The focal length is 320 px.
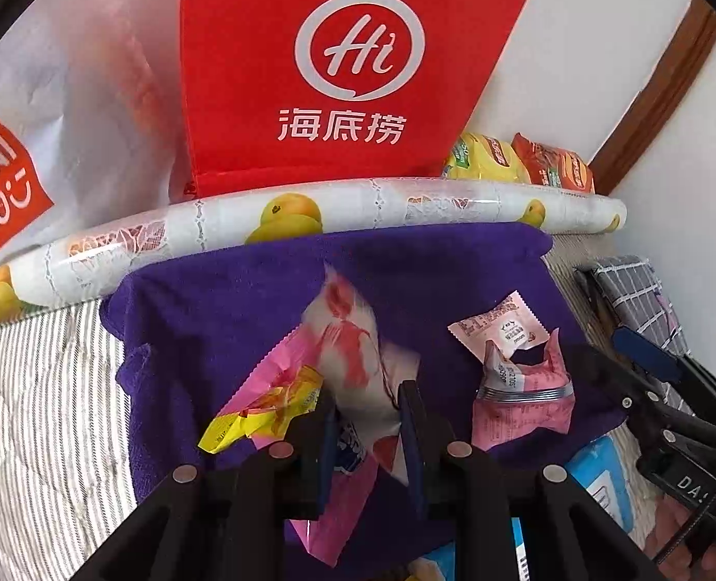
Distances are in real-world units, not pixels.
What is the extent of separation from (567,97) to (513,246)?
32.7 centimetres

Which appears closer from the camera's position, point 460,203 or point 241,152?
point 241,152

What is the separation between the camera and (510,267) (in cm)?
26.8

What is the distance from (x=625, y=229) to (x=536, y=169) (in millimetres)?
320

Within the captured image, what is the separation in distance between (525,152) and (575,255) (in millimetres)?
168

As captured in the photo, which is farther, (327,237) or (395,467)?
(327,237)

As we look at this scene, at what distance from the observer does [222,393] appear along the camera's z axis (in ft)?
0.567

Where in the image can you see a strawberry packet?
(359, 364)

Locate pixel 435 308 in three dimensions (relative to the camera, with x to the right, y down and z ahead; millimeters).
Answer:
(60, 13, 243)

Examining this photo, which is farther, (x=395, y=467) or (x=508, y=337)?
(x=508, y=337)

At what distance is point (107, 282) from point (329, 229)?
161 millimetres

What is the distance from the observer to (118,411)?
153 mm

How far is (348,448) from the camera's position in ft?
0.394

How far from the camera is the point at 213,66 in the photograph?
142 mm

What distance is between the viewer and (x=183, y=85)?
145 millimetres

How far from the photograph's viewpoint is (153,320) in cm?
16.3

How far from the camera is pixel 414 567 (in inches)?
4.58

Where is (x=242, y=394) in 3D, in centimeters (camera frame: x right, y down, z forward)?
(-5.3, 4.7, 13.4)
